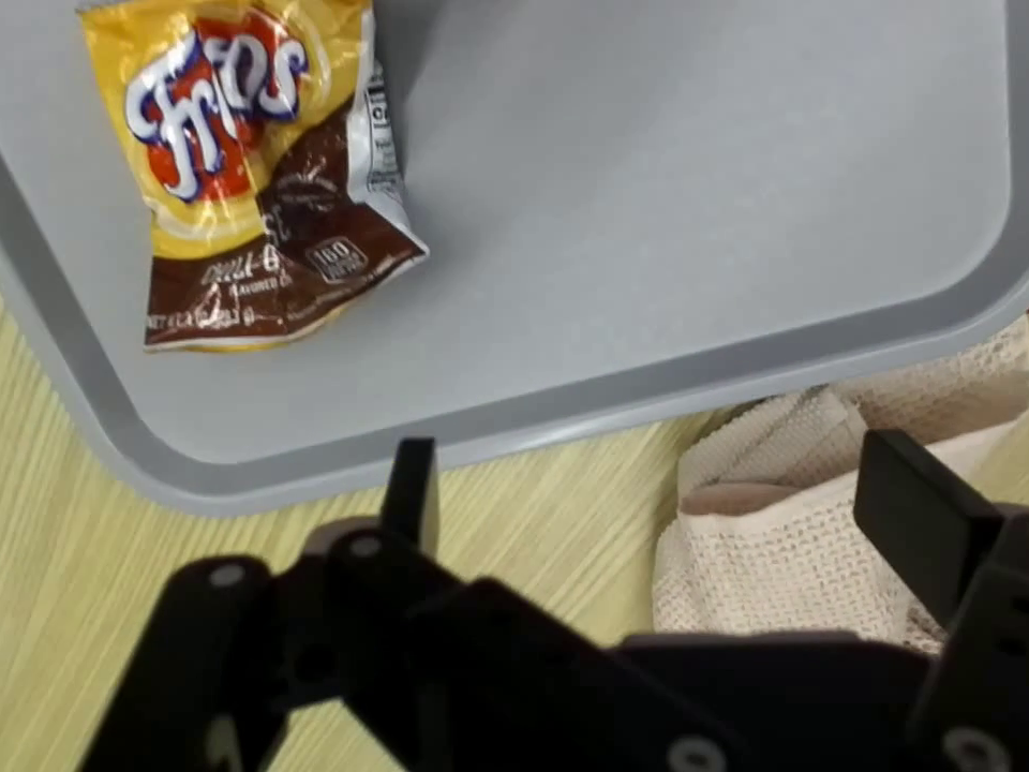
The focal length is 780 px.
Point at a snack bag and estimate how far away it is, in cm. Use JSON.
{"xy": [239, 78], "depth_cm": 26.3}
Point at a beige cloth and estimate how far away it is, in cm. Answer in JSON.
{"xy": [767, 561], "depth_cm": 30.2}
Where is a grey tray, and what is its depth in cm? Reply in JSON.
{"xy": [748, 191], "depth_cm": 30.1}
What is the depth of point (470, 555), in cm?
38.4
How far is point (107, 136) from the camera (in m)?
0.308
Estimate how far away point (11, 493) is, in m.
0.386
